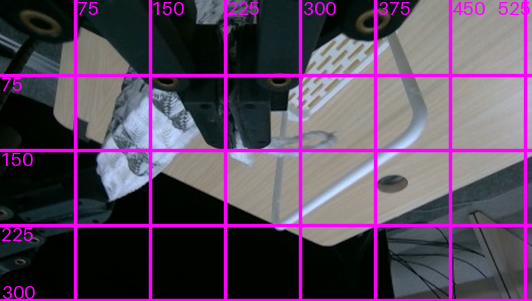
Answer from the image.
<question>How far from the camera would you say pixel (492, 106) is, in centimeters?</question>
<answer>35.2</answer>
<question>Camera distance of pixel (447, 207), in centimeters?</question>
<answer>148.5</answer>
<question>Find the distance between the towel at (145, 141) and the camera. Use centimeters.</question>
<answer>13.0</answer>
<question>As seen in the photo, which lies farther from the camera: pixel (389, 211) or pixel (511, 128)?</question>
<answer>pixel (389, 211)</answer>
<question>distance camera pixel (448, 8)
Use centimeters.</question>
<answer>28.1</answer>
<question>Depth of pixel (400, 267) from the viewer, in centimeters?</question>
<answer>193.4</answer>
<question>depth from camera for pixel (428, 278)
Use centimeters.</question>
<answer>204.6</answer>
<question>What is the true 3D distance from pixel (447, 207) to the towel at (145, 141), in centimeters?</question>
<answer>170.1</answer>
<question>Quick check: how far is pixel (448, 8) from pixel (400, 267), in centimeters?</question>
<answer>202.3</answer>
